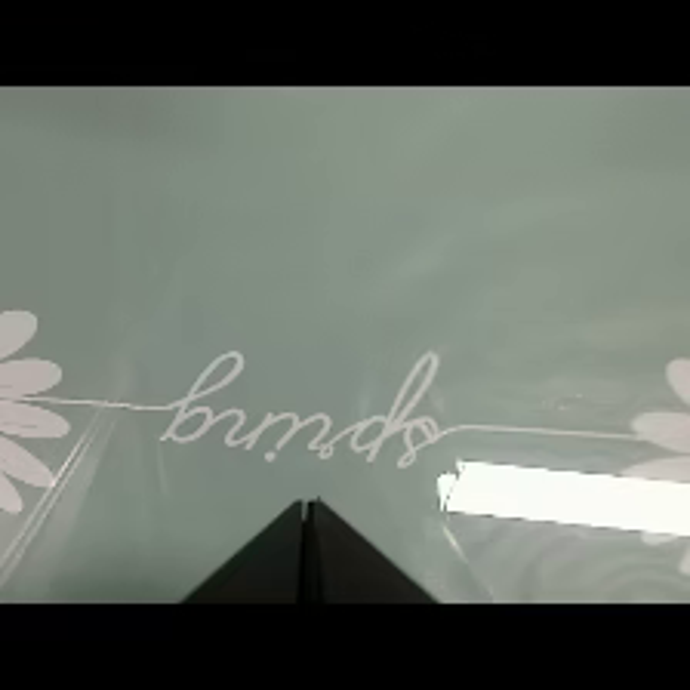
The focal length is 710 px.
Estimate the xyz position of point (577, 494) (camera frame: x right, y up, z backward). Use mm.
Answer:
(108, -43, -274)

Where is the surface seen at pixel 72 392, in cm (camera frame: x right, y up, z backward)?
(-8.5, -0.4, -26.5)

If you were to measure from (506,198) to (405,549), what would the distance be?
14.5 cm

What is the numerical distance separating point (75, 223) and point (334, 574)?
0.153m

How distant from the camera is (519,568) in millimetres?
291

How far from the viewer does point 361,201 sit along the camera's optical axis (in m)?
0.227

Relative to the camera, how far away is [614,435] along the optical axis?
26.2cm

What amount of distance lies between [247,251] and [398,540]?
13.4 cm

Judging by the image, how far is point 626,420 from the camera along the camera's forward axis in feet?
0.849

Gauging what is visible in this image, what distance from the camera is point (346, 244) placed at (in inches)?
9.22

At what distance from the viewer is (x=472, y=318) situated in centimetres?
24.5

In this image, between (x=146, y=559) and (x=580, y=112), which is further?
(x=146, y=559)

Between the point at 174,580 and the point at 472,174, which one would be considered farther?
the point at 174,580

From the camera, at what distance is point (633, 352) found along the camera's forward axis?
247 mm

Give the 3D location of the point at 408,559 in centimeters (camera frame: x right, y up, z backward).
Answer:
(4.5, -7.3, -29.3)

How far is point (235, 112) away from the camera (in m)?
0.216

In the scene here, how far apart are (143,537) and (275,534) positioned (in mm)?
144

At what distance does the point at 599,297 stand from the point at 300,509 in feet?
0.422

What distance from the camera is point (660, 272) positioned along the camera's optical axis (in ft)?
0.767
